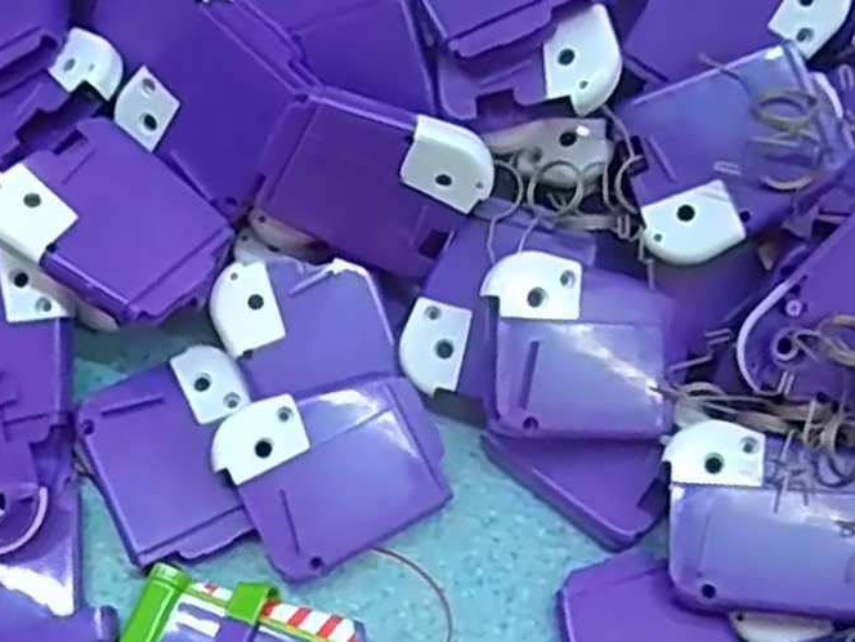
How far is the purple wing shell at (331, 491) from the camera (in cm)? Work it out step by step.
Endpoints: (251, 520), (433, 420)
Real size: about 6.1 cm
Apparent size = sqrt((433 - 251)^2 + (520 - 420)^2) = 208 px
Focal length: about 1020 px
Distance = focal length * real size / apparent size = 1020 * 6.1 / 208 = 29.9 cm
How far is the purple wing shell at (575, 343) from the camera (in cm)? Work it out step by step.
Endpoints: (481, 295), (664, 297)
Real size: about 5.4 cm
Apparent size = sqrt((664 - 481)^2 + (297 - 295)^2) = 183 px
Distance = focal length * real size / apparent size = 1020 * 5.4 / 183 = 30.1 cm
